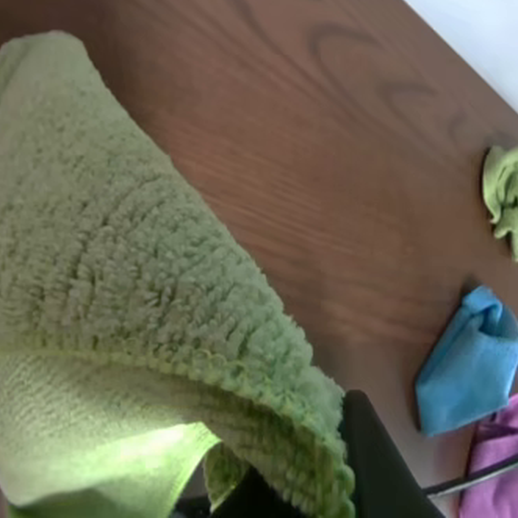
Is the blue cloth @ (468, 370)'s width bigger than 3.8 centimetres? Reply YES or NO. YES
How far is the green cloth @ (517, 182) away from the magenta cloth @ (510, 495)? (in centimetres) 39.9
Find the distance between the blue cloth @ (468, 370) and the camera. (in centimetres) 55.1
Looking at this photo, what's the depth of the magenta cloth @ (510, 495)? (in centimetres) 63.6
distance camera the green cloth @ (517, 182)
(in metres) 0.667
